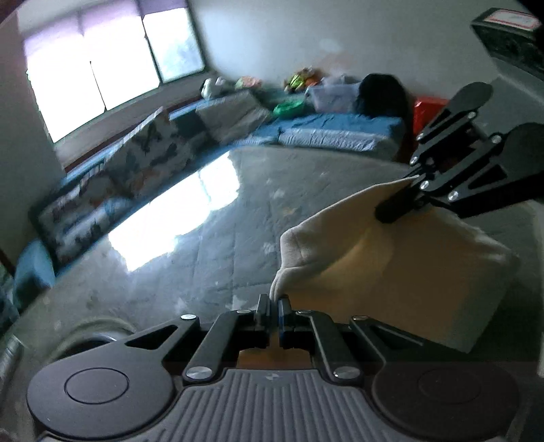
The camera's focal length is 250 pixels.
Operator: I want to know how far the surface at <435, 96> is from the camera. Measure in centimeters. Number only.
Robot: 132.0
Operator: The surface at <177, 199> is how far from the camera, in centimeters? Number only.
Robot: 46.8
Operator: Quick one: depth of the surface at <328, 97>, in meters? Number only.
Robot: 1.658
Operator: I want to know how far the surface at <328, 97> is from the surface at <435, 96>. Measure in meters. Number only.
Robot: 0.824
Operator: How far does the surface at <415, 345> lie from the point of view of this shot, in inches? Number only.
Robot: 2.6
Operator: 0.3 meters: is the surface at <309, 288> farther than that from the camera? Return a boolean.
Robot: false
